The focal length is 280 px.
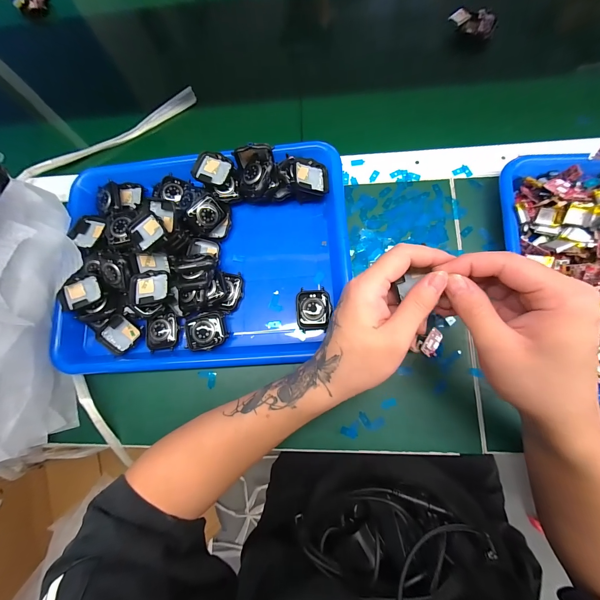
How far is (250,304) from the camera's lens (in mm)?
320

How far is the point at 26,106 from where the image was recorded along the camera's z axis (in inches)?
27.44

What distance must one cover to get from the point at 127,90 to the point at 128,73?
89 mm

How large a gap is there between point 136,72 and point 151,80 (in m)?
0.170

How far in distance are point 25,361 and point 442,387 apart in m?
0.419

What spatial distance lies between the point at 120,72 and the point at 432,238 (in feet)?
7.023

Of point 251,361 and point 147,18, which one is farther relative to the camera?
point 147,18

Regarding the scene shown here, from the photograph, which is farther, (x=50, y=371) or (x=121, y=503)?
(x=50, y=371)

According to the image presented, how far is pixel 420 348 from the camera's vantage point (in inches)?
10.97

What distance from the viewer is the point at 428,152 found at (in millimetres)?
341

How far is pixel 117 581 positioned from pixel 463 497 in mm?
386

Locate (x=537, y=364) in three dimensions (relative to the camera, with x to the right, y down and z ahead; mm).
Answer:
(144, 39, 167)

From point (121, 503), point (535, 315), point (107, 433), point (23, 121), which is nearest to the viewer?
point (535, 315)

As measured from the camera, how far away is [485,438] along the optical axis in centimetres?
27.1

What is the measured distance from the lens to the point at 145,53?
5.692 ft

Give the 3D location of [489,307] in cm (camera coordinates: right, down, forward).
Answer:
(12.8, 0.5, 18.6)

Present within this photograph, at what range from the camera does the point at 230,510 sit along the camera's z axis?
36.14 inches

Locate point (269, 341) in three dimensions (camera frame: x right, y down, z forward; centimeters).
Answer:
(-3.4, 4.6, 30.6)

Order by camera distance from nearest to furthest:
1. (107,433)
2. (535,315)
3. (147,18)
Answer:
1. (535,315)
2. (107,433)
3. (147,18)

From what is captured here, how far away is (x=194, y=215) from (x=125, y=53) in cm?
203.9

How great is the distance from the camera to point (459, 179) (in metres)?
0.326

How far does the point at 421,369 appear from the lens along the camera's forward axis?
0.290 meters
